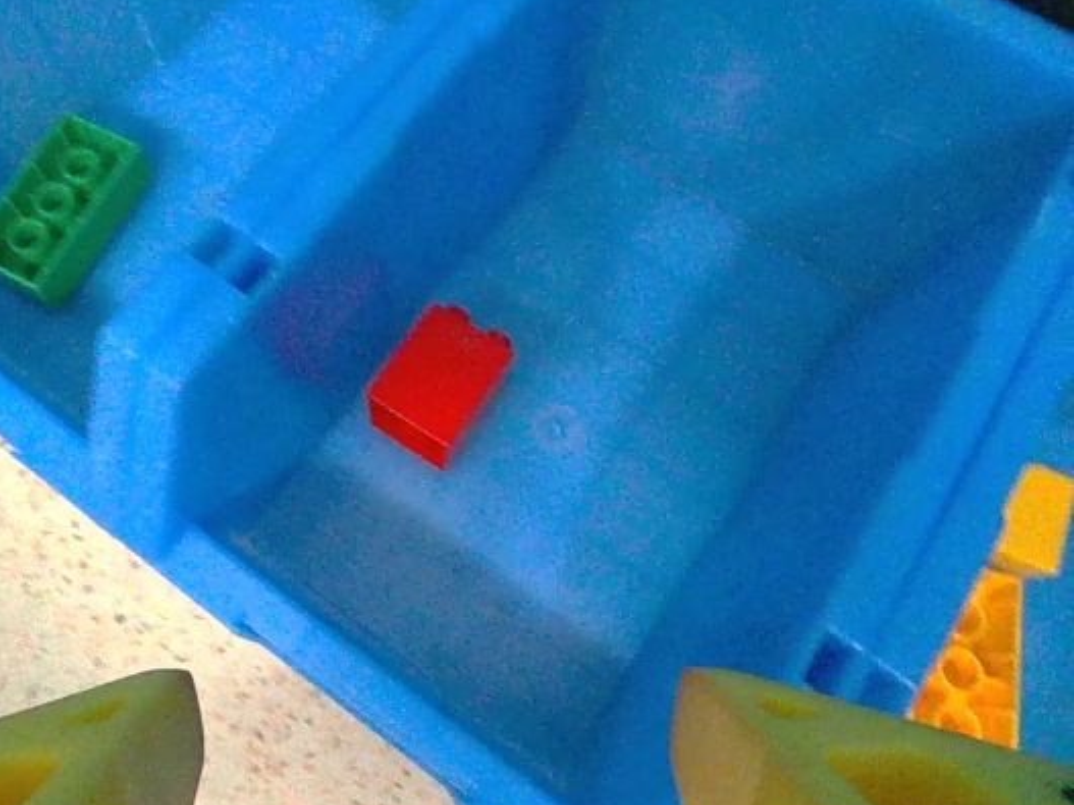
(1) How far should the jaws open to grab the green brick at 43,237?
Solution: 3.6 cm
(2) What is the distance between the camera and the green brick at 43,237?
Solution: 27.5 cm
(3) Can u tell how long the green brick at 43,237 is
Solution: 6.4 cm
